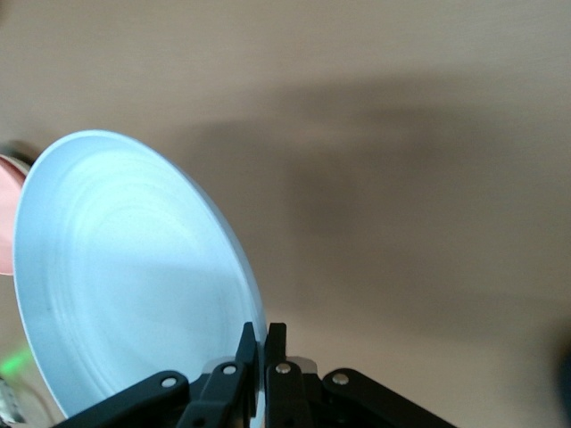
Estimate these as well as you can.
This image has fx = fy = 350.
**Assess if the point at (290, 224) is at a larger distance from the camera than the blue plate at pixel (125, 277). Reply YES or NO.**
YES

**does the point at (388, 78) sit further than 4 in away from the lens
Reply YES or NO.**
YES

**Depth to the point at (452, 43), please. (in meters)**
0.236 m

